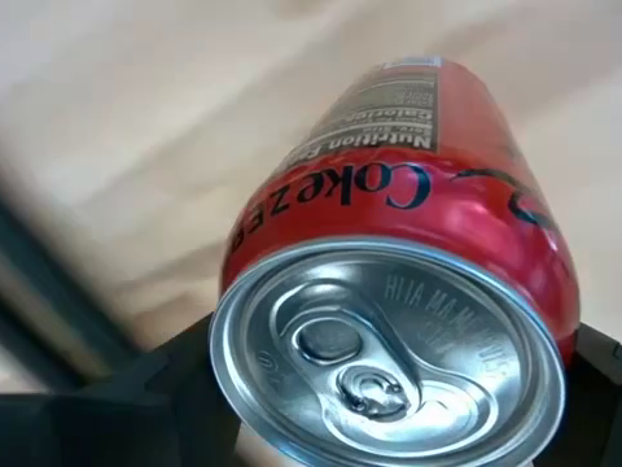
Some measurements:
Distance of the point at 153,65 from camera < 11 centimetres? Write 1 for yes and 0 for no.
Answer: 0
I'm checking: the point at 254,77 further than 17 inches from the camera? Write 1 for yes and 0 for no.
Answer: 0
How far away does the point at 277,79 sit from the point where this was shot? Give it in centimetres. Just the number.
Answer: 20.5
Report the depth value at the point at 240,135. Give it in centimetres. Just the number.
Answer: 21.9
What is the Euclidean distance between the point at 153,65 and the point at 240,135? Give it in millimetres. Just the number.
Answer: 53
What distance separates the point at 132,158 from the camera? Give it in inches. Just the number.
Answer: 9.1
